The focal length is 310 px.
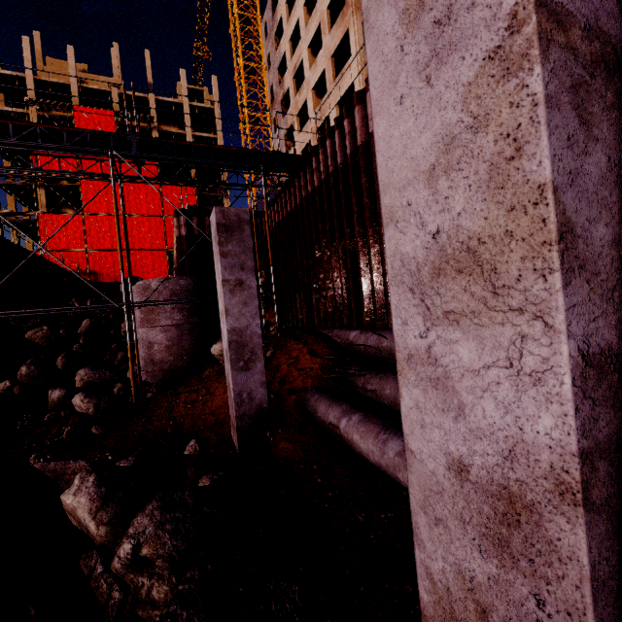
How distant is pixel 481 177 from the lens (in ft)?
2.79

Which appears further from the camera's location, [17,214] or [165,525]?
[17,214]

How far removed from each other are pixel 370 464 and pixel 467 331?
4020 millimetres

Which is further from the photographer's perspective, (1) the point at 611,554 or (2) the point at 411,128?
(2) the point at 411,128

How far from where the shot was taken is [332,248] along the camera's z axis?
9.26 m

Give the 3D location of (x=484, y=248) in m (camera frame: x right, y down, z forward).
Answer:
(0.48, -0.17, 0.86)

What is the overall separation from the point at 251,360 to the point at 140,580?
11.0ft

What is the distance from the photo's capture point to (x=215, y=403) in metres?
7.31

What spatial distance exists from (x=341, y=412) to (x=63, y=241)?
4013cm

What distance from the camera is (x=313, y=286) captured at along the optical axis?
35.0ft

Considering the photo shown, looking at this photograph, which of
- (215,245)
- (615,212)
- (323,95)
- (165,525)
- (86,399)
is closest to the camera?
(615,212)

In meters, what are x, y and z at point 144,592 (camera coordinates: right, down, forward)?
(-1.22, 2.05, 2.27)

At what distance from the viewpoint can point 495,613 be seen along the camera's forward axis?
3.08ft

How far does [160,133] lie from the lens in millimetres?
40281

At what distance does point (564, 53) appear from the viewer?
2.44ft

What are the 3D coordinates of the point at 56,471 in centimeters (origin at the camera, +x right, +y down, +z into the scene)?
(-277, 175, 339)

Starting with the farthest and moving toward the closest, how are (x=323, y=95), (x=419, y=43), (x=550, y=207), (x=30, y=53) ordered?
(x=30, y=53) → (x=323, y=95) → (x=419, y=43) → (x=550, y=207)

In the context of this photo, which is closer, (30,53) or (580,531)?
(580,531)

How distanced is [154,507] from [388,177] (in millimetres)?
2924

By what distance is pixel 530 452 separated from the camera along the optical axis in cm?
80

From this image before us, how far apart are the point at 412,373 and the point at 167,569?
2468 millimetres

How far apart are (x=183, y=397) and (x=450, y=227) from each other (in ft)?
27.3

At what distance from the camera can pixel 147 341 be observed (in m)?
10.6
